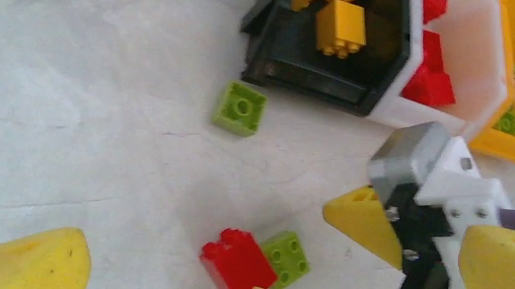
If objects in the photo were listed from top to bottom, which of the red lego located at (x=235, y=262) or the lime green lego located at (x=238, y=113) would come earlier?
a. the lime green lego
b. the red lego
a
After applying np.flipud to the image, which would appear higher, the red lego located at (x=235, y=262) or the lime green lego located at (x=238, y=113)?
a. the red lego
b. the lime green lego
a
